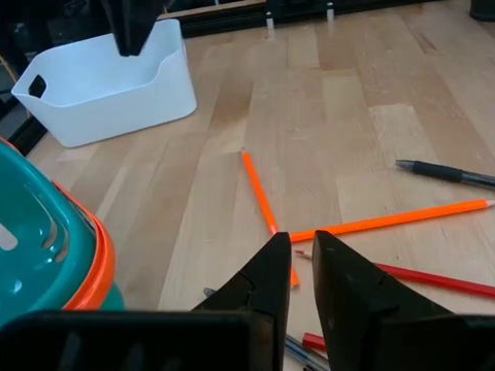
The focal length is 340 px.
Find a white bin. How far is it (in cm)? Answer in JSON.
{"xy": [108, 79], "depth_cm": 48.5}
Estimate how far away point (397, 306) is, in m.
0.061
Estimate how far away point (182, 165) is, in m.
0.358
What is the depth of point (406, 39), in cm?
48.4
